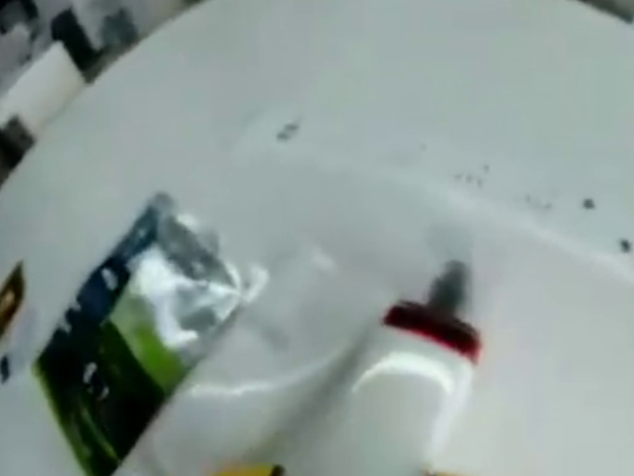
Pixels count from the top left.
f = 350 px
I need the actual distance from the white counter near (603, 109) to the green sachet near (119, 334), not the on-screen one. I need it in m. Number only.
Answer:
0.410
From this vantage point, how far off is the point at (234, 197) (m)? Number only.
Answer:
0.224
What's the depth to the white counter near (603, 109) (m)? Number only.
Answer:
0.225
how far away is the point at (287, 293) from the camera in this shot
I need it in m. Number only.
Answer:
0.177
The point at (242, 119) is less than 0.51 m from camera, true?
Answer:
Yes.
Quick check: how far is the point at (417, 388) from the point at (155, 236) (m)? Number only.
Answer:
0.191
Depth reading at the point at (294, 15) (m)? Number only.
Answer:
0.416
